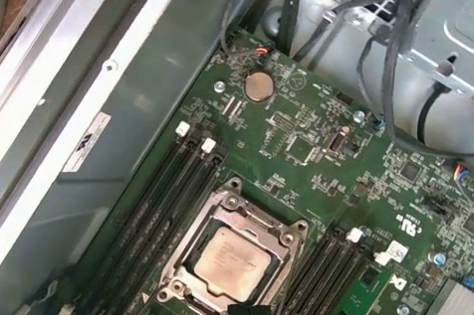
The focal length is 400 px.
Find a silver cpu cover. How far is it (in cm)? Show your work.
Location: (234, 256)
Edge pixels: (199, 311), (264, 211)
Span in pixels = sqrt((264 - 199)^2 + (311 - 211)^2) = 119 px
Physical span ≈ 8.2 cm
Distance = focal length * physical span / span in pixels = 400 * 8.2 / 119 = 27.6 cm
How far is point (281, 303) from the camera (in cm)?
27.4
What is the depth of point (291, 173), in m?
0.28
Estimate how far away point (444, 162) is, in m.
0.28
